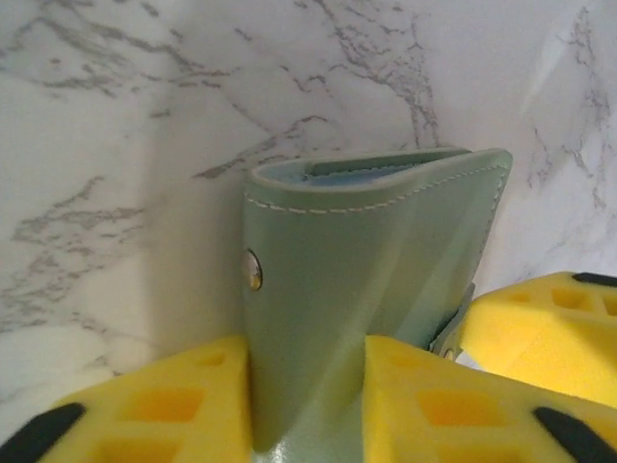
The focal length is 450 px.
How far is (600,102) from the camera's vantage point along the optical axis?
0.574 ft

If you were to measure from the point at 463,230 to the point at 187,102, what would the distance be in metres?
0.070

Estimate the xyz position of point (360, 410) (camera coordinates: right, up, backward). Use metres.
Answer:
(0.011, -0.038, -0.094)

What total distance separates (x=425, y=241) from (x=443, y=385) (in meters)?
0.031

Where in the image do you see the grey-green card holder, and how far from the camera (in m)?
(374,258), 0.078 m

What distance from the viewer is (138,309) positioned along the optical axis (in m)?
0.076

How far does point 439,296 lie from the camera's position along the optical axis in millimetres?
111

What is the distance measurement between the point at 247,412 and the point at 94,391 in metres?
0.030

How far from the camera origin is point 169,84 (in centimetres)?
6.6

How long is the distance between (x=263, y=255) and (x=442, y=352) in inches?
2.78

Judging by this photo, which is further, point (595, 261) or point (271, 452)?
point (595, 261)

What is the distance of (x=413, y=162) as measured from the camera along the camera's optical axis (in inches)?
4.04

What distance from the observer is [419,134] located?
0.355ft

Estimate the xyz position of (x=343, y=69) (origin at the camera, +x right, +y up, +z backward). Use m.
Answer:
(0.007, 0.031, -0.086)

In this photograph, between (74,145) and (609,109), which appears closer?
(74,145)

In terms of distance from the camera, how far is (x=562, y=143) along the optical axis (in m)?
0.166

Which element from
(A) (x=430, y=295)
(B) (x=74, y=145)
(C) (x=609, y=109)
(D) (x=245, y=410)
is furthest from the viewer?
(C) (x=609, y=109)

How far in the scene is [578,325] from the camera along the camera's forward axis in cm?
11.9
